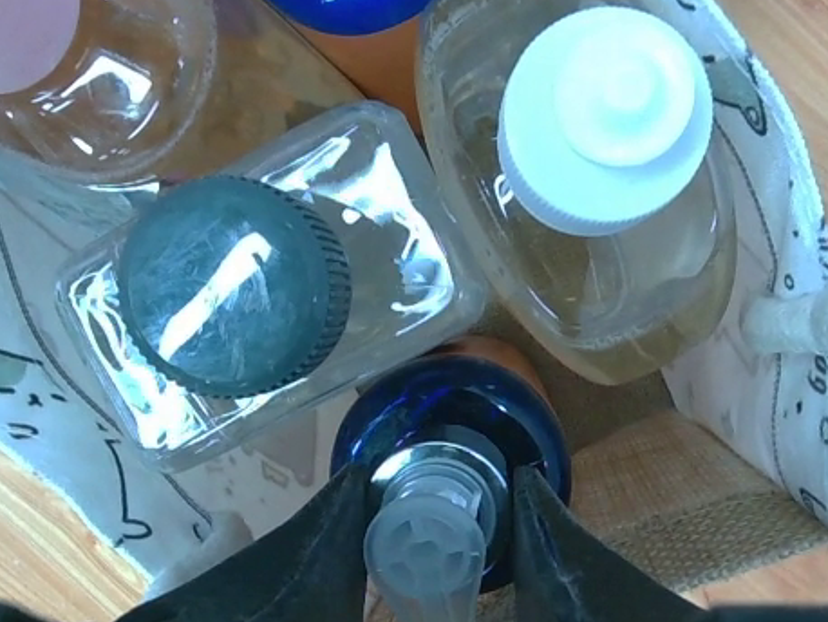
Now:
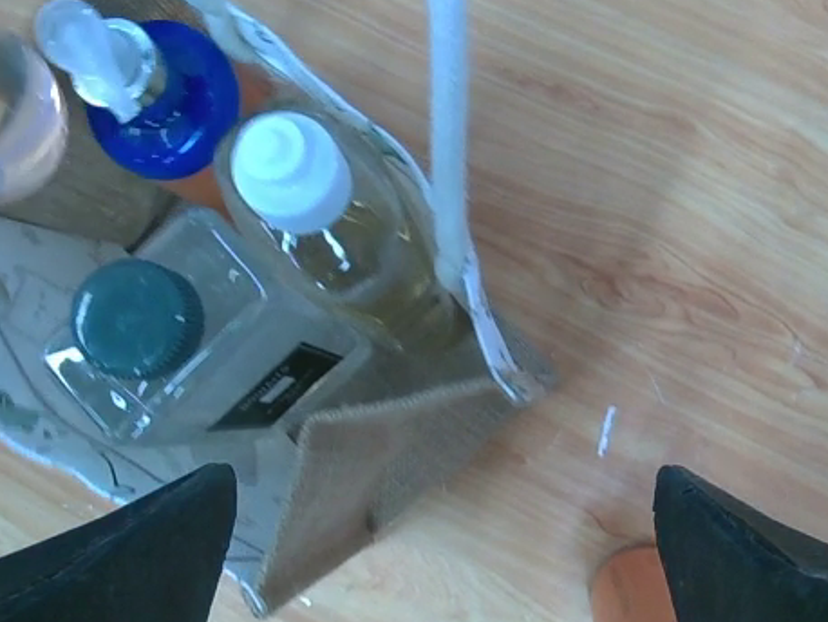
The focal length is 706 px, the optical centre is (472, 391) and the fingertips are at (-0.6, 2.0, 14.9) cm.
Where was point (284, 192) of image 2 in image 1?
[612, 186]
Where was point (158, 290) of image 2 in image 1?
[292, 254]
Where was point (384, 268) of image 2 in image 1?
[654, 296]
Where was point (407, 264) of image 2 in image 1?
[697, 301]
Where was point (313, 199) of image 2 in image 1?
[648, 205]
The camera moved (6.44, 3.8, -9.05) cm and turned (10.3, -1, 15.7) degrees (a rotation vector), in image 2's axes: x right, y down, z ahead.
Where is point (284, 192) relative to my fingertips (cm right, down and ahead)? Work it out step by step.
In image 1: (612, 186)
Lens distortion: small
Corrected for the turn = (612, 186) rotated by (-10.3, 1, -15.7) degrees = (577, 286)
Disparity in x = 577 - 284 = 293 px
Pixels from centre = 577 - 472 = 105 px
Depth = (focal length * move right - pixels from centre * move ahead) / disparity = (706 * 6.44 - 105 * (-9.05)) / 293 = (4546.64 - (-950.25)) / 293 = 5496.89 / 293 = 18.8 cm
Right of the camera = (x - centre x) * depth / focal length = (284 - 472) * 18.8 / 706 = -5.0 cm
Down from the camera = (y - centre y) * depth / focal length = (192 - 391) * 18.8 / 706 = -5.3 cm
From the fingertips = (right, down, depth) - fingertips = (-5.0, -5.3, 18.8) - (-0.6, 2.0, 14.9) = (-4.4, -7.3, 3.9) cm
Between the fingers? no
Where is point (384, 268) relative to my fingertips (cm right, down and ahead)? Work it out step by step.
In image 1: (654, 296)
Lens distortion: small
Corrected for the turn = (654, 296) rotated by (-10.3, 1, -15.7) degrees = (649, 375)
Disparity in x = 649 - 384 = 265 px
Pixels from centre = 649 - 472 = 177 px
Depth = (focal length * move right - pixels from centre * move ahead) / disparity = (706 * 6.44 - 177 * (-9.05)) / 265 = (4546.64 - (-1601.85)) / 265 = 6148.49 / 265 = 23.2 cm
Right of the camera = (x - centre x) * depth / focal length = (384 - 472) * 23.2 / 706 = -2.9 cm
Down from the camera = (y - centre y) * depth / focal length = (268 - 391) * 23.2 / 706 = -4.0 cm
From the fingertips = (right, down, depth) - fingertips = (-2.9, -4.0, 23.2) - (-0.6, 2.0, 14.9) = (-2.3, -6.0, 8.3) cm
Between the fingers? no
